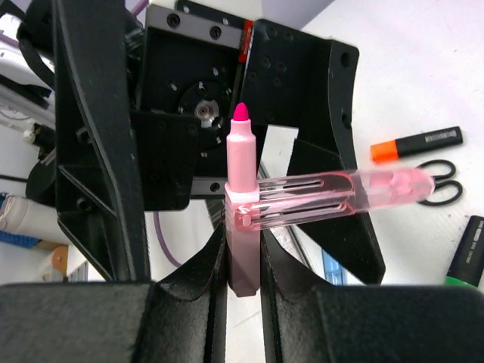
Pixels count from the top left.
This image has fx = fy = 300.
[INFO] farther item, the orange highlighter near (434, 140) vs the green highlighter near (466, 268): The orange highlighter
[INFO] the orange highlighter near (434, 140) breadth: 0.025 metres
